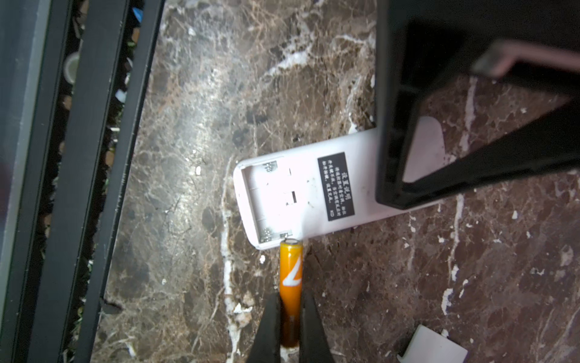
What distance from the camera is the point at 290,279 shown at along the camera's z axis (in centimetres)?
8.6

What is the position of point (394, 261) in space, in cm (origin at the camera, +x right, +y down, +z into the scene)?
(8.0, 5.1, 15.3)

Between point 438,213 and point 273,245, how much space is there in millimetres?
124

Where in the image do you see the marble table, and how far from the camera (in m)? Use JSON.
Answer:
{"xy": [188, 158], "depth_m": 0.133}

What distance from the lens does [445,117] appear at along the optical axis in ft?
0.463

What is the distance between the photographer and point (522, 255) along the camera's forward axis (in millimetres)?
159

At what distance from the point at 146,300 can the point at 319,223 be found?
132mm

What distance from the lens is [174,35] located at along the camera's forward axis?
0.124 meters

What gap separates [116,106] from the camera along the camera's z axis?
128 mm

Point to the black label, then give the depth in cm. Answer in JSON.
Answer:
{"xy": [336, 185], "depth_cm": 12.4}

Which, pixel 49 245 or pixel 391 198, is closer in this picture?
pixel 391 198

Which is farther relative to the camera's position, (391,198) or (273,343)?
(391,198)

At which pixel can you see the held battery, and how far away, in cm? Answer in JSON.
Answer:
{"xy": [290, 266], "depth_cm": 8.5}

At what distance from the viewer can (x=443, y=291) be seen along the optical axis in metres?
0.159

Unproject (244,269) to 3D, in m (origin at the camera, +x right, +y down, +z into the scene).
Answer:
(-0.030, 0.054, 0.146)

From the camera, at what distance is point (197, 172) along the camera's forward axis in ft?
0.443

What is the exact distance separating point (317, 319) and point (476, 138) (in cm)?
16.3

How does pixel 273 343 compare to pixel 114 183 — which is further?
pixel 114 183

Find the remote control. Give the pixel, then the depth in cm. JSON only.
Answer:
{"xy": [301, 198], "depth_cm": 12.3}

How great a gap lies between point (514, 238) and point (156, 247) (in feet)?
0.875

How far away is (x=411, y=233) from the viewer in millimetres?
151
